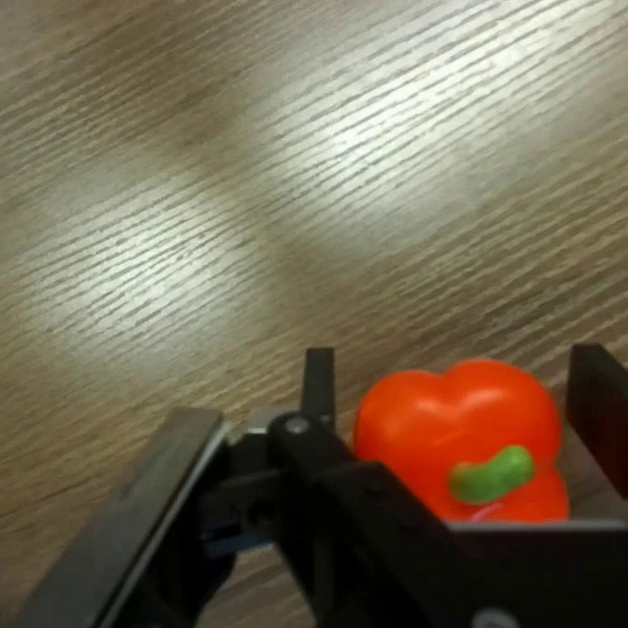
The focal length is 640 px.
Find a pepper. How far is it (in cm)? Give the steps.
Pixel: (460, 428)
Opposite edges: (353, 440), (561, 440)
Apparent size = 561 - 353 = 208 px
Physical size ≈ 4.9 cm
Distance = focal length * physical size / apparent size = 640 * 4.9 / 208 = 15.1 cm
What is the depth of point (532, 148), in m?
0.203
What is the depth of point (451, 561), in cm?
7.9
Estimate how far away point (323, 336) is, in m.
0.206
